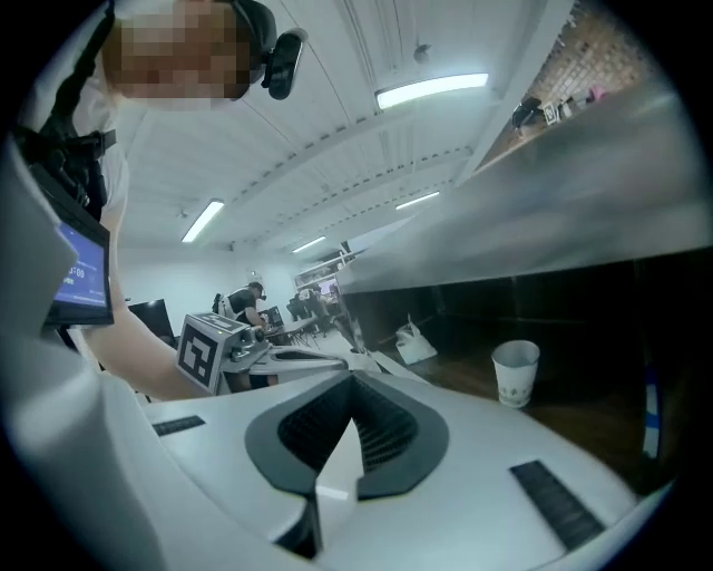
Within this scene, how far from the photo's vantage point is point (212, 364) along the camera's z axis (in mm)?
125

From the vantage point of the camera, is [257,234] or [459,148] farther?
[257,234]

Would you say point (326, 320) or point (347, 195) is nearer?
point (347, 195)

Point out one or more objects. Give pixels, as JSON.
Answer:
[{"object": "paper cup", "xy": [517, 371]}]

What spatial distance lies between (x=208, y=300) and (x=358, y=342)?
3.602 m

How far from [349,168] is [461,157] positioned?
6.993 ft

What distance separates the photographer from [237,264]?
3.403 m

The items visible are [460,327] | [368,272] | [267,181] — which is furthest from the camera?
[267,181]

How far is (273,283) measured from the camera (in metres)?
3.930

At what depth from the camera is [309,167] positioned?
7.063ft

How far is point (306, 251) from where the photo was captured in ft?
14.065

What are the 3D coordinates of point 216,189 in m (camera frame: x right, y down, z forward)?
(-1.963, -1.369, 1.793)

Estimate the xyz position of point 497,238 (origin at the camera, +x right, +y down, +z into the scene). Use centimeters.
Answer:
(9.5, -3.2, 9.2)

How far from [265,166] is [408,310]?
2.519 m

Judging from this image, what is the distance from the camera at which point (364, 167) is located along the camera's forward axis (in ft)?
8.317

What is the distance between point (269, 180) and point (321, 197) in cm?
125.1

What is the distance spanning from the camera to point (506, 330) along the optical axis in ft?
1.245

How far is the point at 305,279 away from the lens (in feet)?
13.425
